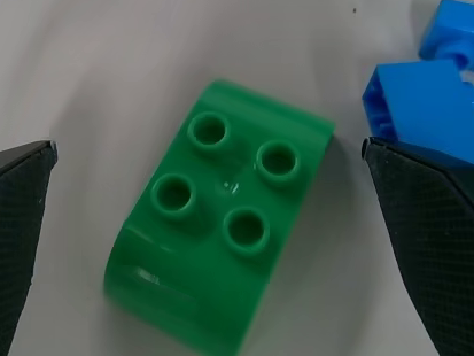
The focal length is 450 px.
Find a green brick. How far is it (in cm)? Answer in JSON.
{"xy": [219, 279], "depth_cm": 8.5}
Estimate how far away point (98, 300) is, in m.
0.095
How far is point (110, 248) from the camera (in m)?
0.101
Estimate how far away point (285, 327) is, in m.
0.090
